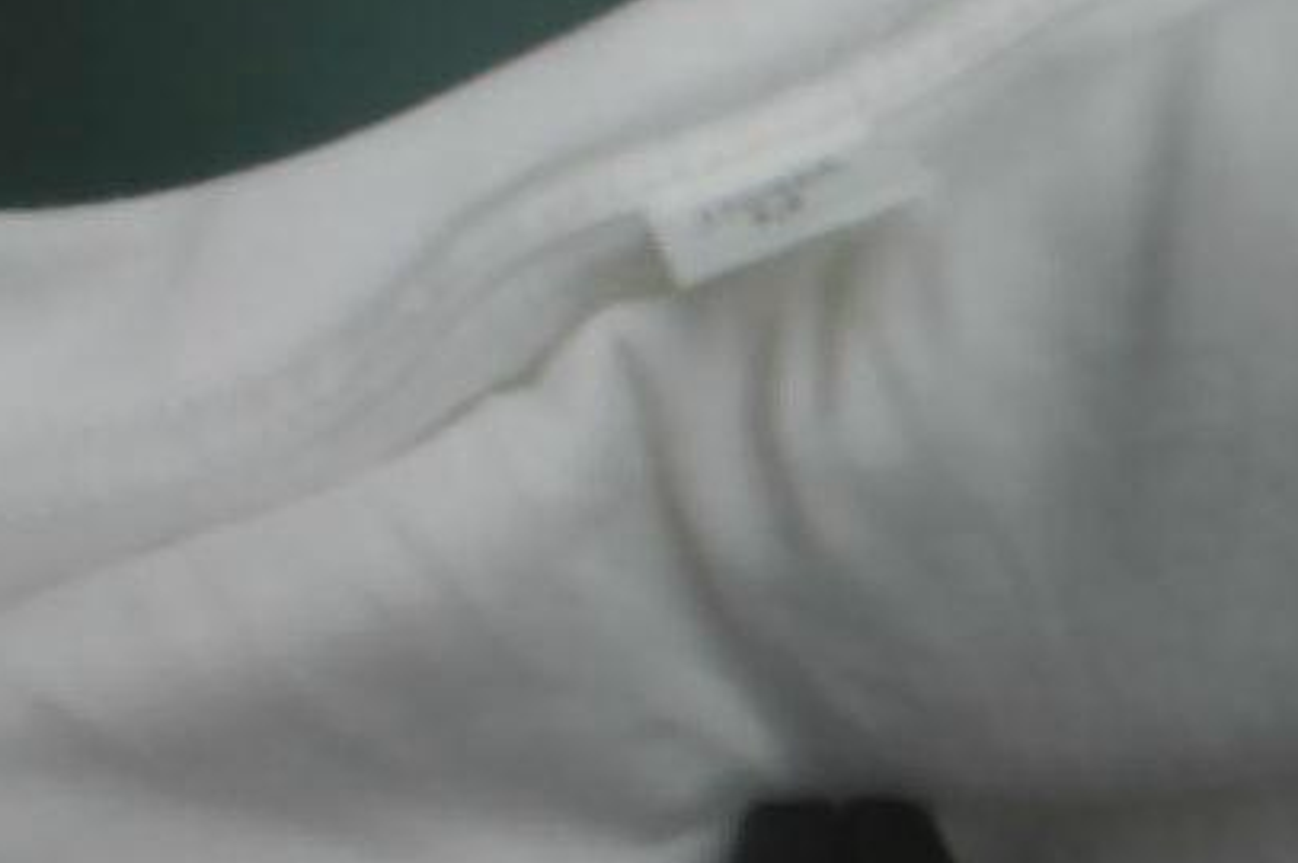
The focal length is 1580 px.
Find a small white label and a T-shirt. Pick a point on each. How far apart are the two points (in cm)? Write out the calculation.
Small white label: pixel (781, 199), depth ~ 11.6 cm
T-shirt: pixel (477, 490), depth ~ 11.0 cm
Gap across the image ~ 3.0 cm
Depth gap = 11.6 - 11.0 = 0.6 cm
Straight-line distance = sqrt(gap across the image**2 + depth gap**2) = sqrt(3.0**2 + 0.6**2) = 3.1 cm
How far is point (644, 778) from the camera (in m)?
0.114
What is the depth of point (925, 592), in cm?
11.4
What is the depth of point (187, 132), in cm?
12.2
